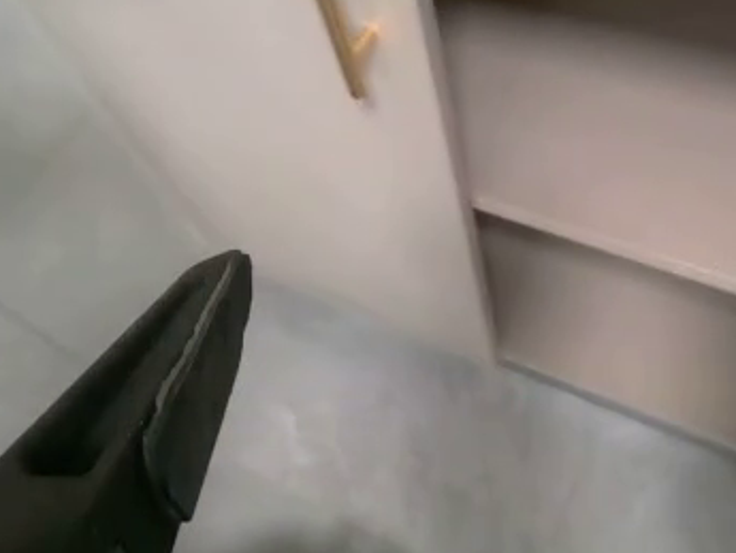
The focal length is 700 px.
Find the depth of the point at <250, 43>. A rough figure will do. approximately 49 cm
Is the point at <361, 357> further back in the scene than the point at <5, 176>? yes
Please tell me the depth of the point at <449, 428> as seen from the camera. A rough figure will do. approximately 90 cm
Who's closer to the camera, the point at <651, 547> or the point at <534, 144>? the point at <534, 144>
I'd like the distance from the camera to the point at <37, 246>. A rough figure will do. approximately 78 cm
